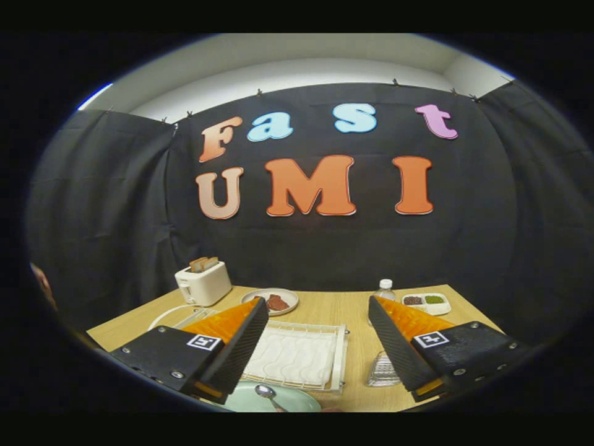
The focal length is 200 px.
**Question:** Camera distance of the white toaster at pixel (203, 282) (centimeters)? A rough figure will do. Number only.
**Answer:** 59

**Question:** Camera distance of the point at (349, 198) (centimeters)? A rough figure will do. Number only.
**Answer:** 72

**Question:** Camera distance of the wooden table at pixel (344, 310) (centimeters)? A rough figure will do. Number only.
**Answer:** 58

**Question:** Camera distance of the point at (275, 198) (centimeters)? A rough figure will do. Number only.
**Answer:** 80

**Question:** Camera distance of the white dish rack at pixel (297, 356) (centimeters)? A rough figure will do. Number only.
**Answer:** 36

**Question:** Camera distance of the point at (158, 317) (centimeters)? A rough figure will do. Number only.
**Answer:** 49

